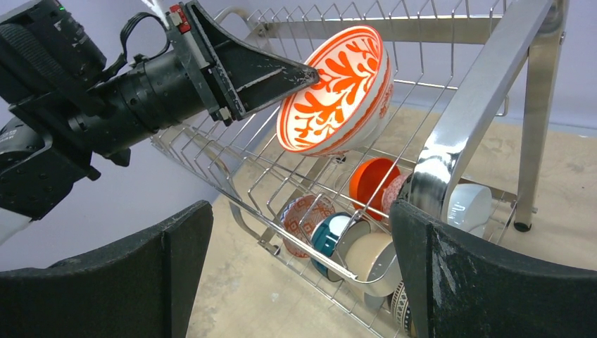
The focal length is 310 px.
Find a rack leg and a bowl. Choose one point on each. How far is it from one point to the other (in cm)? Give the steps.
Rack leg: pixel (545, 46), depth ≈ 23.8 cm
Bowl: pixel (330, 115), depth ≈ 26.6 cm
Offset across the image ≈ 17.5 cm
Depth offset = 26.6 - 23.8 = 2.8 cm
Distance = √(offset across the image² + depth offset²) = √(17.5² + 2.8²) = 17.7 cm
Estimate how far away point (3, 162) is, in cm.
23.4
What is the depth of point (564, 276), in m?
0.05
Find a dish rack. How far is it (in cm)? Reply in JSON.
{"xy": [512, 34], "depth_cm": 17.2}
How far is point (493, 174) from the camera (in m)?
0.56
